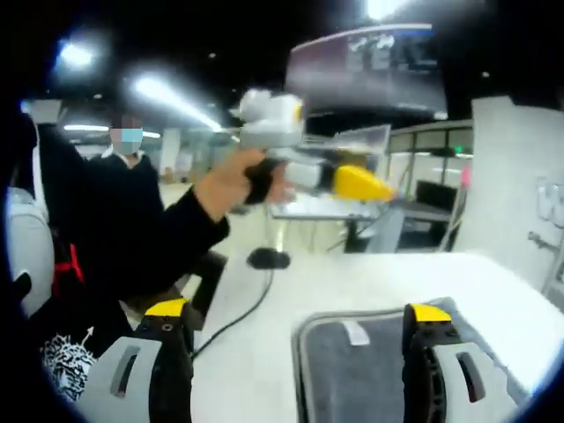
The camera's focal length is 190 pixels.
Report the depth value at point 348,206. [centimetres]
50.8 cm
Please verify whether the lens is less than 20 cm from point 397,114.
no
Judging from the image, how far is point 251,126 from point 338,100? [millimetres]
457 mm
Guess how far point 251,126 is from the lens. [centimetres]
19.9 cm
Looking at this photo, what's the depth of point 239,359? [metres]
0.178 m
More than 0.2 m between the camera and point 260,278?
yes
